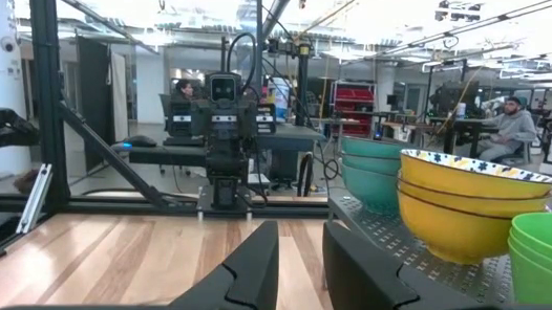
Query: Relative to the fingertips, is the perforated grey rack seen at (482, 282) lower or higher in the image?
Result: The perforated grey rack seen at (482, 282) is lower in the image.
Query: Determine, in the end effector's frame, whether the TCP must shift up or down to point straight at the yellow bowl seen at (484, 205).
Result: For pointing at the yellow bowl seen at (484, 205), the required vertical shift in the gripper's frame is down.
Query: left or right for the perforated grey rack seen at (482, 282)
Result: Right, I think.
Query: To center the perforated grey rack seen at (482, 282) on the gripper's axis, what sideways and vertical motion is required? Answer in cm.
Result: The alignment correction needed for the perforated grey rack seen at (482, 282) in the tool frame is 15.3 centimeters to the right and 11.1 centimeters down.
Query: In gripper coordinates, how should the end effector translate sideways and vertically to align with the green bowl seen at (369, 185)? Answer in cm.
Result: To line the gripper up with the green bowl seen at (369, 185) in its own frame, it should move 10.5 centimeters to the right and 9.1 centimeters down.
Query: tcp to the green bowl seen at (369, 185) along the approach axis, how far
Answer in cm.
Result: About 26.5 centimeters, forward only.
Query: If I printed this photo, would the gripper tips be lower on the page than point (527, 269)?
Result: No.
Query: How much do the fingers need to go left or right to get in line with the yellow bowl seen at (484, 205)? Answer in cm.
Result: For the yellow bowl seen at (484, 205): 14.7 centimeters to the right.
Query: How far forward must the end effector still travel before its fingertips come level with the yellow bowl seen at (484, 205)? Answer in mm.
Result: 128 millimeters along the approach axis.
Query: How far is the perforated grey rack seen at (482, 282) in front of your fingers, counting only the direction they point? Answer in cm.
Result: Approx. 11.8 centimeters.
